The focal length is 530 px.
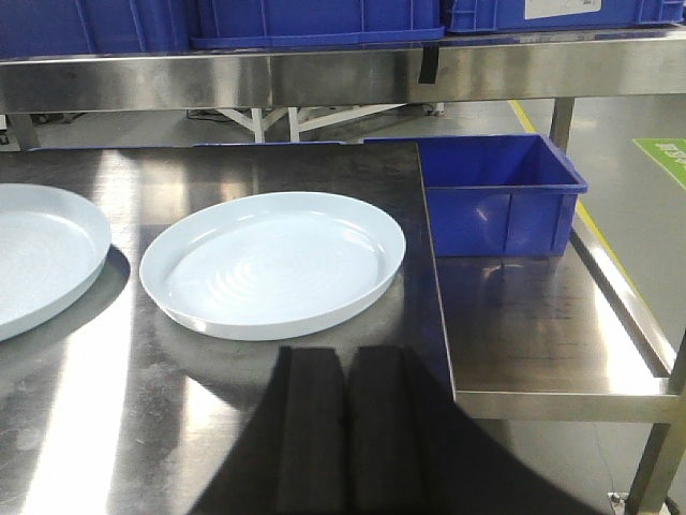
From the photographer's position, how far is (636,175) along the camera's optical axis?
1.95m

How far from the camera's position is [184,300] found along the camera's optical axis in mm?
353

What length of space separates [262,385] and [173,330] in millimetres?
78

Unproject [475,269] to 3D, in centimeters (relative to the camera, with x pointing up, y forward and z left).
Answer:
(-5.7, 97.9, -24.3)

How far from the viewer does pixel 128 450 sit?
9.93 inches

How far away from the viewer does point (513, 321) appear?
84.8cm

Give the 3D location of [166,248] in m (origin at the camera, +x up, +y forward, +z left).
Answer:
(-0.007, 0.392, 0.130)

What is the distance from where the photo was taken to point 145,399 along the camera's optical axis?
0.28 m

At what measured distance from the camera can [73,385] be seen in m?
0.29

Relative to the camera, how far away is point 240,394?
281mm

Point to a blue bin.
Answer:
(498, 193)

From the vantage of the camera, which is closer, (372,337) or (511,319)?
(372,337)

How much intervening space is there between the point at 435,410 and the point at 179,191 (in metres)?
0.47

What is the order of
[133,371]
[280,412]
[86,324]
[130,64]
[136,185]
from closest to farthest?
1. [280,412]
2. [133,371]
3. [86,324]
4. [136,185]
5. [130,64]

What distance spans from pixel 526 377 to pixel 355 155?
0.53 m

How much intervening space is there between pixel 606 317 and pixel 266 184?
0.63 metres

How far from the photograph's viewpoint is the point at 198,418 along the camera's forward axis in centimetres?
26.7

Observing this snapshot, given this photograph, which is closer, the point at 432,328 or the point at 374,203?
the point at 432,328
